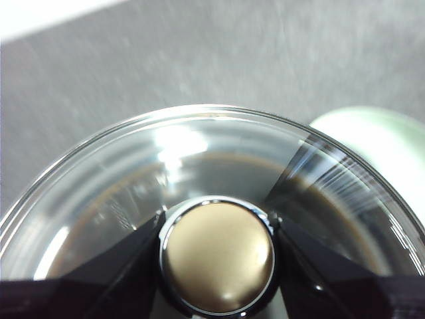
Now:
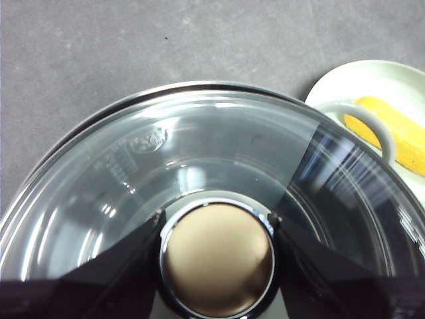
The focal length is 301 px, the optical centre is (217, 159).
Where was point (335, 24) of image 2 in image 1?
[315, 83]
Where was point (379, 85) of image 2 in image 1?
[363, 131]
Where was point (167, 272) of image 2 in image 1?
moved
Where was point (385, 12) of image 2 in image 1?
[359, 70]
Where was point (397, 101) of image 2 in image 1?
[382, 144]
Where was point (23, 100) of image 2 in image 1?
[29, 161]
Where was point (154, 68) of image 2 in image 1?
hidden
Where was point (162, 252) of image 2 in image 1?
moved
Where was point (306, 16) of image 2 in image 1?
[289, 78]
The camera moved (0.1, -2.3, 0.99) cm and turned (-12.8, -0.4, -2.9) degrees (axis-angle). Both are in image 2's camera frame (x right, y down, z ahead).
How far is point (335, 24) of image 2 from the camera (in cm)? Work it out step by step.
In image 1: (315, 83)
Lens distortion: small
Without the rotation = (315, 83) rotated by (12.8, 0.4, 2.9) degrees = (332, 11)
Disparity in y = 11 - 24 = -13 px
Pixels from centre = 11 - 159 = -148 px
Depth = (focal length * move down - pixels from centre * move ahead) / disparity = (301 * (-2.3) - (-148) * 0.99) / (-13) = (-692.3 - (-146.52)) / (-13) = -545.78 / (-13) = 42.0 cm
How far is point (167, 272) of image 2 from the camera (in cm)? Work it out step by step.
In image 1: it moved, so can't triangulate
Estimated depth ~ 9.8 cm
